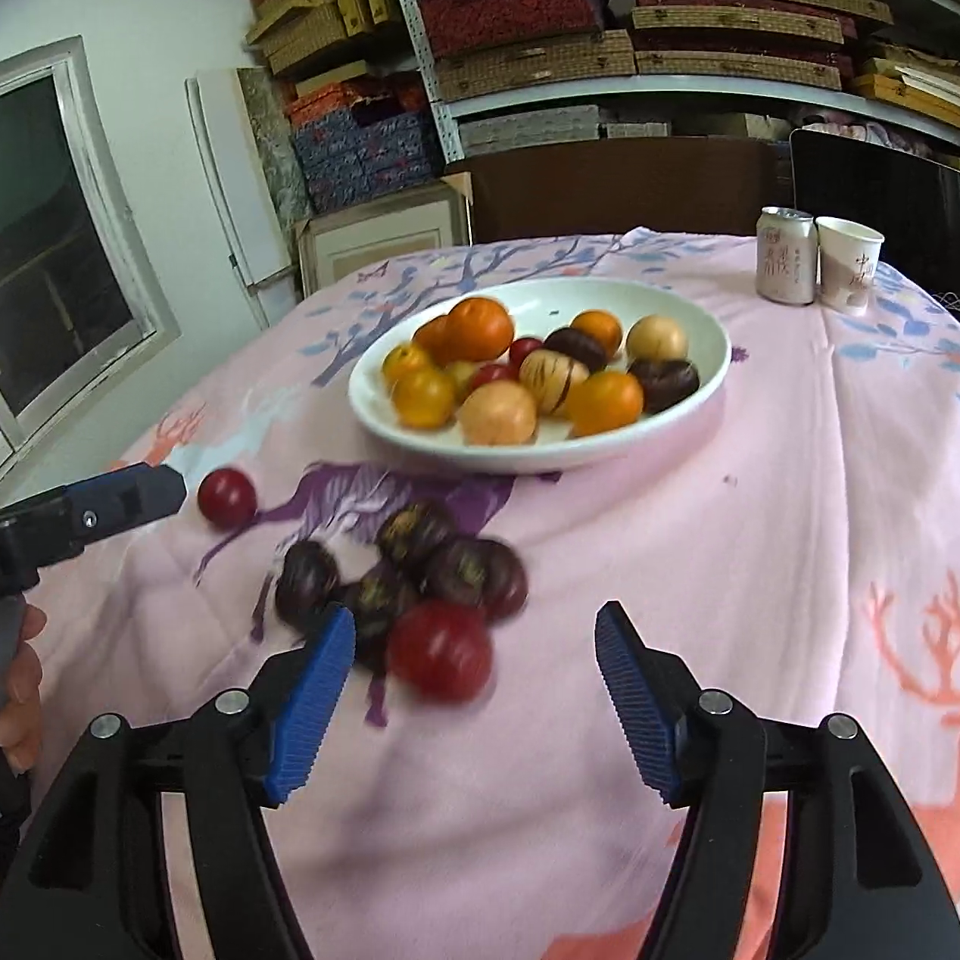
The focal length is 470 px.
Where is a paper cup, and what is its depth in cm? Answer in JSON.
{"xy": [846, 295], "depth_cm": 30.3}
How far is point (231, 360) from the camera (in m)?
0.516
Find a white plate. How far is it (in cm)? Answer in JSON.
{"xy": [539, 305], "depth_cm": 38.8}
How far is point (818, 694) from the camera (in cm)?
12.3
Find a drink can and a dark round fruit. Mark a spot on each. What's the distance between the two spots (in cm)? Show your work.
Drink can: pixel (787, 240), depth ≈ 30.6 cm
Dark round fruit: pixel (572, 343), depth ≈ 26.1 cm
Offset across the image ≈ 26.4 cm
Depth offset = 30.6 − 26.1 = 4.5 cm
Distance = √(offset across the image² + depth offset²) = √(26.4² + 4.5²) = 26.8 cm
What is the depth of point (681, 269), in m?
0.439
